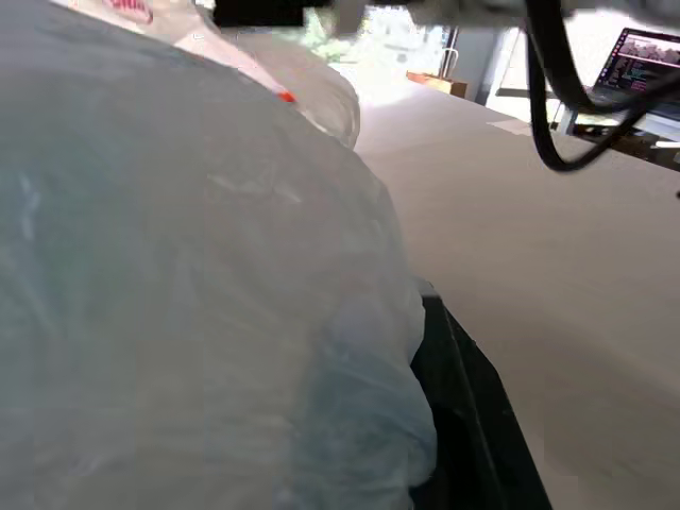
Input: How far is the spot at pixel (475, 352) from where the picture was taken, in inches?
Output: 2.7 inches
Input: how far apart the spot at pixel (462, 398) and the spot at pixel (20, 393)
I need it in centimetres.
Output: 6.9 centimetres
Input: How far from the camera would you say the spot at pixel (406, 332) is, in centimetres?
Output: 7.0 centimetres
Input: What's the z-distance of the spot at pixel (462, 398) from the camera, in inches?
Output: 2.5 inches
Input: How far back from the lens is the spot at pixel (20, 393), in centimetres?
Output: 6.4 centimetres
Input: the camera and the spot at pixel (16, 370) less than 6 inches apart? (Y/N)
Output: Y
